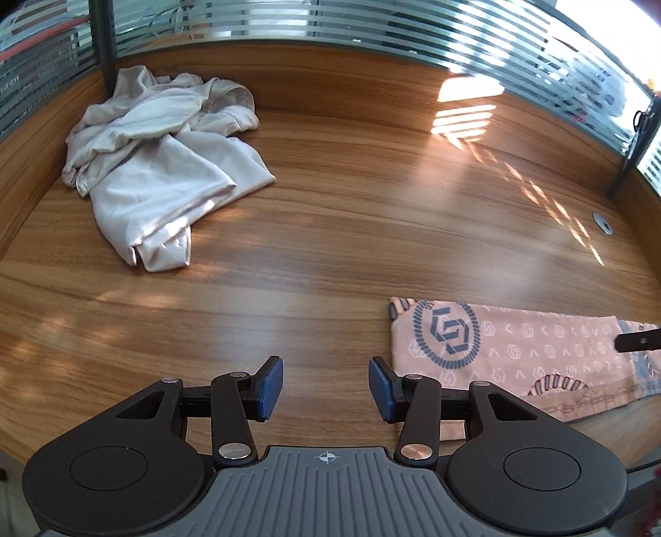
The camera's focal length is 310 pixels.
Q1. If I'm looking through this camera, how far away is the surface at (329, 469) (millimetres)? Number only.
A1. 55

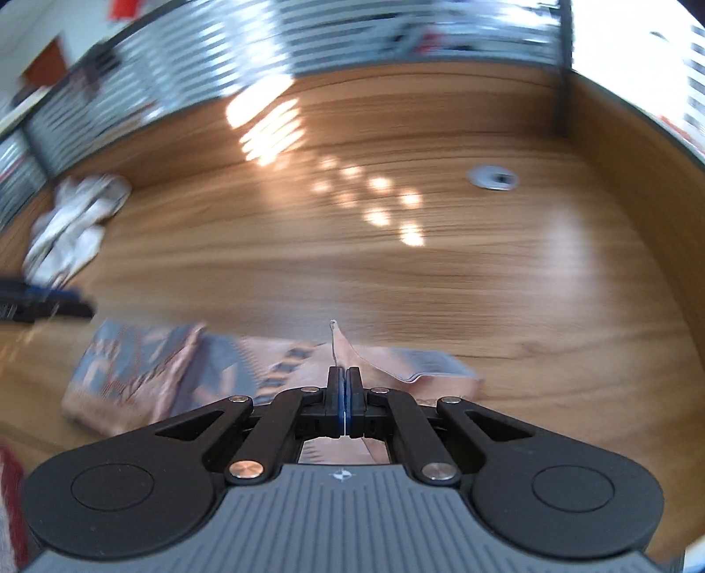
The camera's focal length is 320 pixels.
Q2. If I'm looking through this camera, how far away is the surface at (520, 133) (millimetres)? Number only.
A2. 459

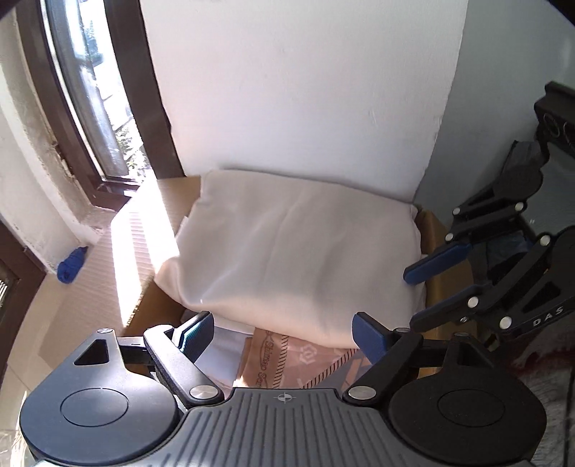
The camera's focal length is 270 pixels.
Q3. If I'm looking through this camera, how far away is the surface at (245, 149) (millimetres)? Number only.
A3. 391

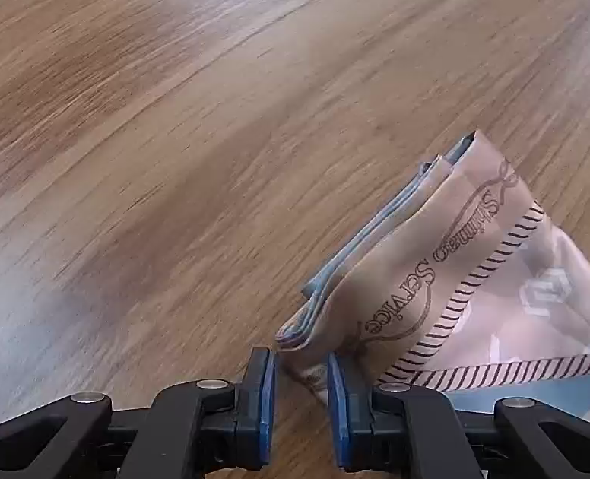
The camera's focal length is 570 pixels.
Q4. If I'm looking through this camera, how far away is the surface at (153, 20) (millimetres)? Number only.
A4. 224

